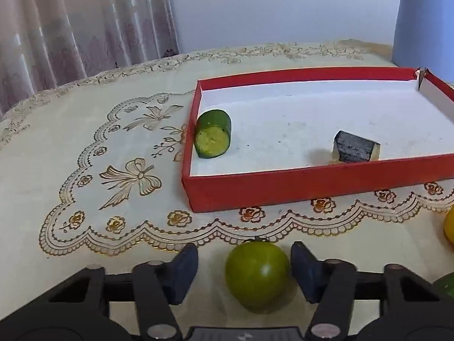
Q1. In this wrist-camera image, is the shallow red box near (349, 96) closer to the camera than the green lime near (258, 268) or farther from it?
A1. Farther

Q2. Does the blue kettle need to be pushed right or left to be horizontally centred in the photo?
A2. Left

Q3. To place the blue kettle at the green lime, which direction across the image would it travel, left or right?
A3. Left

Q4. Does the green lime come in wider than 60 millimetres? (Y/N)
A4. N

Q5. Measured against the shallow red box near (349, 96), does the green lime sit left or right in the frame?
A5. Left

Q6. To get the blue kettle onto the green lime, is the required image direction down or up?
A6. Down

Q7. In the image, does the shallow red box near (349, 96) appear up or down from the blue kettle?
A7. Down

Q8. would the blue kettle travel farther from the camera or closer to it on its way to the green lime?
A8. Closer

